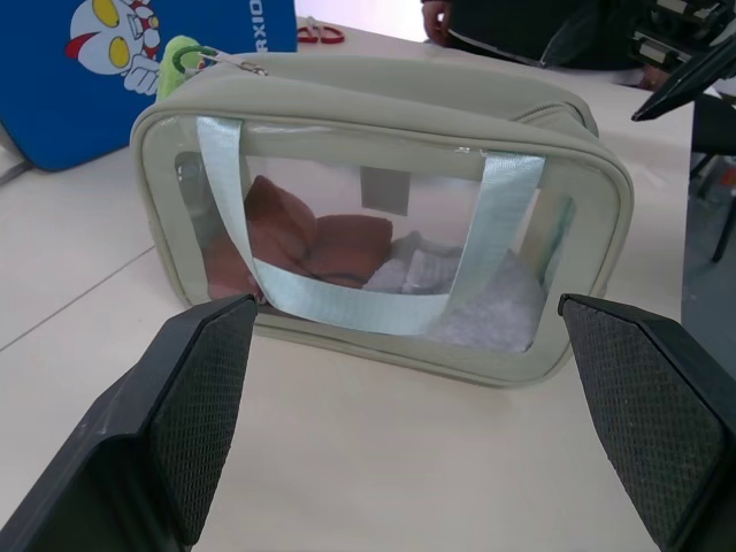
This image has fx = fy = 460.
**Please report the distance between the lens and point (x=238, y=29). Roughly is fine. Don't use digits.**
twenty inches

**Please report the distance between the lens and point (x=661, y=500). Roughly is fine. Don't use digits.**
three inches

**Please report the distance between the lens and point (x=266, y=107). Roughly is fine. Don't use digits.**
eight inches

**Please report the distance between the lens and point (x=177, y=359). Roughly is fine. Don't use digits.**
three inches

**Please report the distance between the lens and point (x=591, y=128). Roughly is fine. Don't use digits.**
nine inches

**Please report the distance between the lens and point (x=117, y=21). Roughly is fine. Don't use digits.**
sixteen inches

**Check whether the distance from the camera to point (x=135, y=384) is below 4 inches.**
yes

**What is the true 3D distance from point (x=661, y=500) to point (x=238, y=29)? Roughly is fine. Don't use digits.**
twenty-three inches

